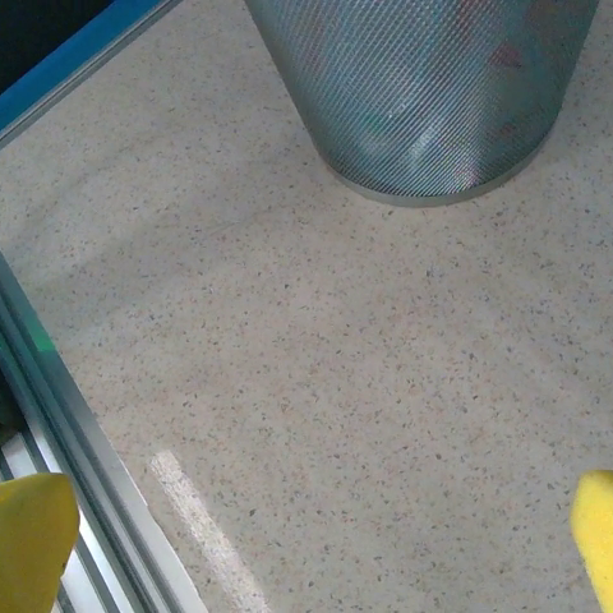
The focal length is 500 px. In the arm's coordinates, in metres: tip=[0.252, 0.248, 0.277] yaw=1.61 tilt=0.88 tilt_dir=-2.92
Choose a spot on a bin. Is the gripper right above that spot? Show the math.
Bin: at (428, 98)
Going straight down, the gripper lands at: (407, 516)
Error right in the image ≈ 0.038 m
Error up in the image ≈ 0.226 m
Image right, in the arm's axes = (cos(yaw), sin(yaw)) = (cos(1.61), sin(1.61)) = (-0.039, 0.999)
Image up, in the arm's axes = (-sin(yaw), cos(yaw)) = (-0.999, -0.039)
Move = error right · image right + error up · image up = 0.038 · (-0.039, 0.999) + 0.226 · (-0.999, -0.039) = (-0.227, 0.029) m
New position = tip + move = (0.252, 0.248) + (-0.227, 0.029) = (0.025, 0.277) m
Length of the move = √((-0.227)² + 0.029²) = 0.229 m
Lined up (within 0.02 m)? 0.229 ≥ 0.02, so no
